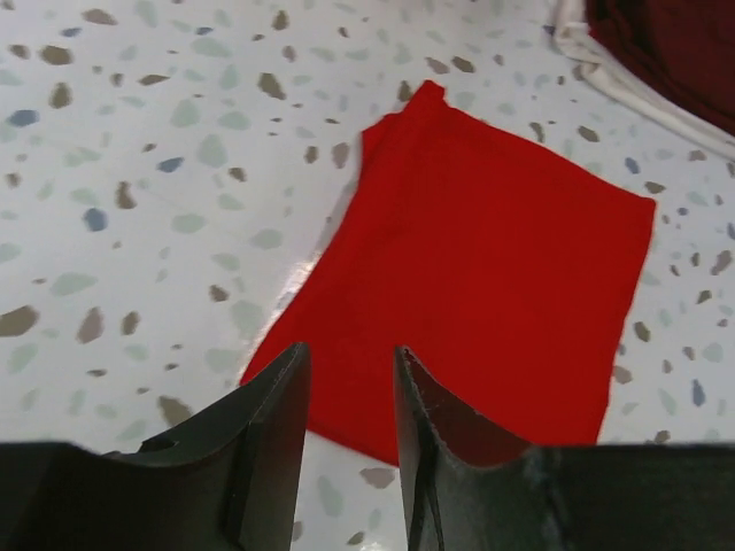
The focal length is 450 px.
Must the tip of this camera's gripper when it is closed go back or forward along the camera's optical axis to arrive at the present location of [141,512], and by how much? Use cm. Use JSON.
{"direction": "back", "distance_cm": 10.3}

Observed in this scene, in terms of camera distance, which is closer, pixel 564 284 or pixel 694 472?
pixel 694 472

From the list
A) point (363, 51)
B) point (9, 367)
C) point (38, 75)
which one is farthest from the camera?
point (363, 51)

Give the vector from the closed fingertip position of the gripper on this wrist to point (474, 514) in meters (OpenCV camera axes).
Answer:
(0.019, 0.002, -0.099)

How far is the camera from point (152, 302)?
0.873 feet

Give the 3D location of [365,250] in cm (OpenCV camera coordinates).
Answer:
(-0.6, -1.8, 29.3)

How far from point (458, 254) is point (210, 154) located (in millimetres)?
180

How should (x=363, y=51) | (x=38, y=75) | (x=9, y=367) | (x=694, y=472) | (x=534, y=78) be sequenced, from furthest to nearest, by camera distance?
(x=534, y=78), (x=363, y=51), (x=38, y=75), (x=9, y=367), (x=694, y=472)

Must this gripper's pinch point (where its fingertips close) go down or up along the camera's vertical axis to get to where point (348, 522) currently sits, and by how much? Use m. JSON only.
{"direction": "down", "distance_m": 0.117}

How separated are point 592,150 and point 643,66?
83mm

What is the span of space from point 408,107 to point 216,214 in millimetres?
159

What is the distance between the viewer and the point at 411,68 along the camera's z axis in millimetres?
350

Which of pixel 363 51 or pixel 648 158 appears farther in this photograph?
pixel 648 158

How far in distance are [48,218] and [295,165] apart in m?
0.153

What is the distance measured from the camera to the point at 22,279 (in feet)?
0.834

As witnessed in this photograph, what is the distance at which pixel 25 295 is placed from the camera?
9.94 inches

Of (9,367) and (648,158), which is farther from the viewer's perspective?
(648,158)

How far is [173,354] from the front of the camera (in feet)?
0.858

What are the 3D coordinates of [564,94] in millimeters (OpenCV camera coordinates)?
(161, -156, 377)

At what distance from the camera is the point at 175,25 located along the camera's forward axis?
1.035 feet

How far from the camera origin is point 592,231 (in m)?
0.341

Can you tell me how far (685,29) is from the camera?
1.224ft

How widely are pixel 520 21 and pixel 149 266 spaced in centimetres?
36.2

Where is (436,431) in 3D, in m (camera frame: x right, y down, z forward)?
(0.011, 0.027, 0.078)

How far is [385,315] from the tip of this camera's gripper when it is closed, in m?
0.139

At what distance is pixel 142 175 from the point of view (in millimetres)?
284

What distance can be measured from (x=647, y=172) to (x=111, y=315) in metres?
0.416
